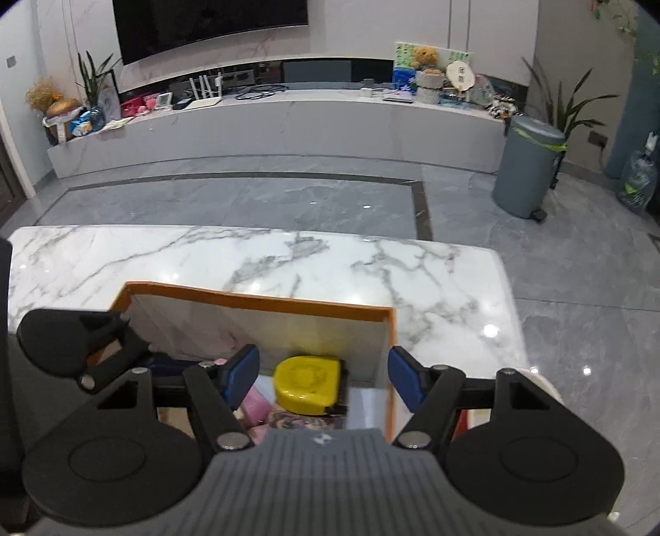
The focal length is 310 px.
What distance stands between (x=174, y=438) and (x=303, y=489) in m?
0.03

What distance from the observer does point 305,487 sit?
0.151 ft

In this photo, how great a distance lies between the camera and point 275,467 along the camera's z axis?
51mm

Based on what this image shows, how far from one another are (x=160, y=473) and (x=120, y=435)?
0.02 meters

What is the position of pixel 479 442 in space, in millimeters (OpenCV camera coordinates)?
(32, 35, 55)

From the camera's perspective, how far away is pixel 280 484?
0.153ft

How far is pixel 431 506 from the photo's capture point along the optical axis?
41 mm

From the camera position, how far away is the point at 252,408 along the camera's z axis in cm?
20.8

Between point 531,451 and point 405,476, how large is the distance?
29 mm

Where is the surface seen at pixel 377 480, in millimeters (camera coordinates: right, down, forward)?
(8, 37, 48)

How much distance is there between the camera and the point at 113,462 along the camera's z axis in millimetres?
43

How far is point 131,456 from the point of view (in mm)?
46

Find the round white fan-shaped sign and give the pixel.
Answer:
(461, 75)

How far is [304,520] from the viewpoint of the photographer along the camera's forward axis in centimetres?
3.9

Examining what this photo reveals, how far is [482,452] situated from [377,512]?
26 millimetres
